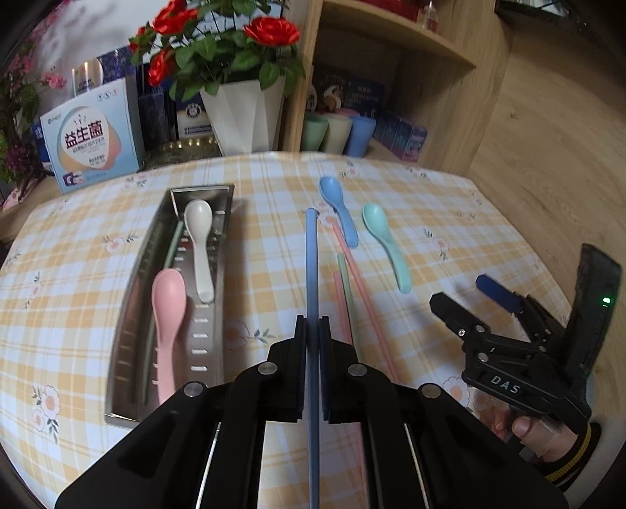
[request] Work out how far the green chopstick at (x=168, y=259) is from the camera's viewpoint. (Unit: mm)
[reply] 243 millimetres
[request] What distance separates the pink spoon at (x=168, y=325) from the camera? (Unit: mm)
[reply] 183 millimetres
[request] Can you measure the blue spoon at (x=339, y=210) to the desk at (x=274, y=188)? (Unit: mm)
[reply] 118 millimetres
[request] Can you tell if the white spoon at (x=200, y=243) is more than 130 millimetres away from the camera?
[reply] yes
